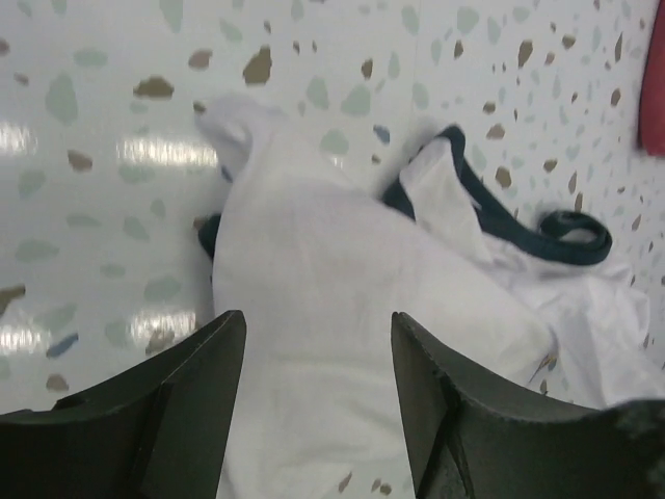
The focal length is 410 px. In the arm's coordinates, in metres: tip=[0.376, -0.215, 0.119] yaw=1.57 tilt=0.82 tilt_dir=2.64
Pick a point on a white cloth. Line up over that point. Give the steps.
White cloth: pixel (317, 262)
Going straight down, the gripper lands at: (246, 274)
Offset right in the picture ≈ 0.043 m
Offset up in the picture ≈ 0.005 m
Picture right, in the arm's axes = (cos(yaw), sin(yaw)) = (cos(1.57), sin(1.57)) = (0.001, 1.000)
Picture up, in the arm's axes = (-sin(yaw), cos(yaw)) = (-1.000, 0.001)
Move = offset right × picture right + offset up × picture up = 0.043 × (0.001, 1.000) + 0.005 × (-1.000, 0.001) = (-0.005, 0.043) m
Goal = tip + move = (0.376, -0.215) + (-0.005, 0.043) = (0.371, -0.172) m
Distance to move = √((-0.005)² + 0.043²) = 0.043 m
Lined up before the move (within 0.02 m)? 0.043 ≥ 0.02, so no
